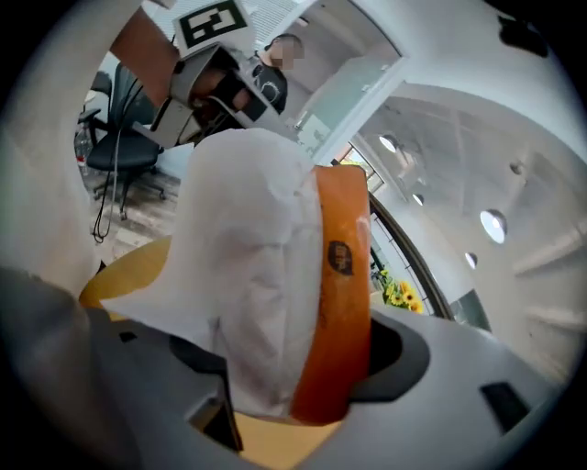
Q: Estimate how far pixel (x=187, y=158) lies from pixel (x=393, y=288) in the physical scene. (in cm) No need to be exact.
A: Roughly 176 cm
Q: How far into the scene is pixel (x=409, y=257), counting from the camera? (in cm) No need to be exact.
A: Roughly 60 cm
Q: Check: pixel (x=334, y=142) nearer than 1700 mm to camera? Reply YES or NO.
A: YES
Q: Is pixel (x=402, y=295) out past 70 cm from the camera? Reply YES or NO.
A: NO
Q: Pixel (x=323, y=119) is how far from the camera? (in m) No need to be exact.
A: Roughly 1.10 m
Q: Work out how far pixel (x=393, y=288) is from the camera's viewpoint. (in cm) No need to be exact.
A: Roughly 32 cm
